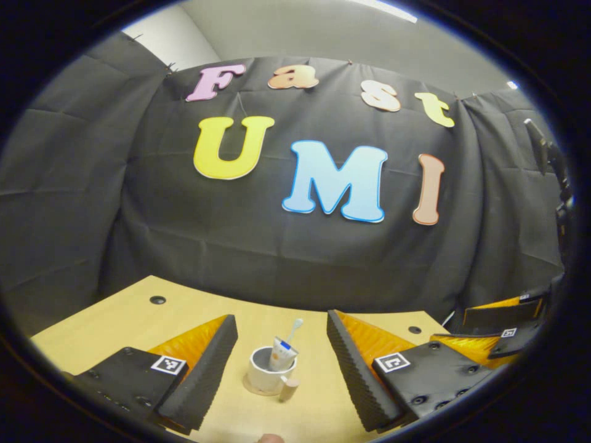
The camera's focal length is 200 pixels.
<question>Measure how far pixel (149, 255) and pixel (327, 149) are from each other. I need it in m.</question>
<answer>1.045</answer>
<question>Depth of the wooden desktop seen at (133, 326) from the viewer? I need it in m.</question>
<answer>0.336</answer>
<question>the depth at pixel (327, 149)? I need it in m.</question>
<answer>0.818</answer>
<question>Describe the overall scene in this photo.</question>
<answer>A fisheye view shows a light wooden table in front of black fabric hung as a backdrop, with large colourful letters fixed to it. Black and orange gripper jaws reach in from the bottom around a white cup holding a tube and a thin white item. Part of another black and orange device is visible at the right.</answer>
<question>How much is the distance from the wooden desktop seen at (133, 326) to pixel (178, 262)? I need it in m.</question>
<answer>0.473</answer>
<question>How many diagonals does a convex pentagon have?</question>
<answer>A convex pentagon has five diagonals.</answer>
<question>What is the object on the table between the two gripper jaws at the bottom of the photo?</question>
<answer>A white cup with items in it</answer>
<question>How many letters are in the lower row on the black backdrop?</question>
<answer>There are three letters in the lower row.</answer>
